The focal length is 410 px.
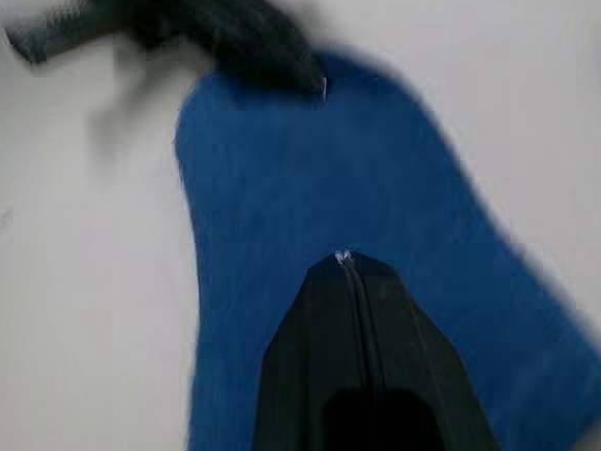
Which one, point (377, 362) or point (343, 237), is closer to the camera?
point (377, 362)

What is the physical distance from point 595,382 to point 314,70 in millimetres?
122

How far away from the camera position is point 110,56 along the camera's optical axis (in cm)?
18.5

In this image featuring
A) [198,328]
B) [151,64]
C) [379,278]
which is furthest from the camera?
[151,64]

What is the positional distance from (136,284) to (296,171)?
0.182ft

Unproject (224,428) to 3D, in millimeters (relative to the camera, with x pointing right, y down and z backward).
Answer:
(-15, 41, -82)

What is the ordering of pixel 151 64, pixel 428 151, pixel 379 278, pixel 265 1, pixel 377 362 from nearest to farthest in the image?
pixel 377 362
pixel 379 278
pixel 428 151
pixel 265 1
pixel 151 64

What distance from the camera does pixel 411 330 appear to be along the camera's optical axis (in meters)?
0.067

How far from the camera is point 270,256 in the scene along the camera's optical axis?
10.6cm

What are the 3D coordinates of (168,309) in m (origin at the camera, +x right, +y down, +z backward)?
(-0.034, 0.022, -0.105)

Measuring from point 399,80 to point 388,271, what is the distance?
92 millimetres

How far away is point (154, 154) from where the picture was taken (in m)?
0.142

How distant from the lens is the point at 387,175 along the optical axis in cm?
11.8

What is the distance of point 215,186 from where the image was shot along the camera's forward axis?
123 millimetres

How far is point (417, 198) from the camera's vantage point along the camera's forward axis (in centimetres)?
11.3

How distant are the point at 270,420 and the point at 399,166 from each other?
84 millimetres

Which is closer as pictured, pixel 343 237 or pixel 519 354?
pixel 519 354

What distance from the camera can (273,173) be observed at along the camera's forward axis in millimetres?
123

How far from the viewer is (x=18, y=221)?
132 mm

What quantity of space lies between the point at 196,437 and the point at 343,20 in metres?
0.169

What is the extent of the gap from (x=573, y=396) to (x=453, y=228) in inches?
1.80

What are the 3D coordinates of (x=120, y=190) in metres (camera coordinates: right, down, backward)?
(-0.059, -0.011, -0.134)

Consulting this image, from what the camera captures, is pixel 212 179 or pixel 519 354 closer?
pixel 519 354
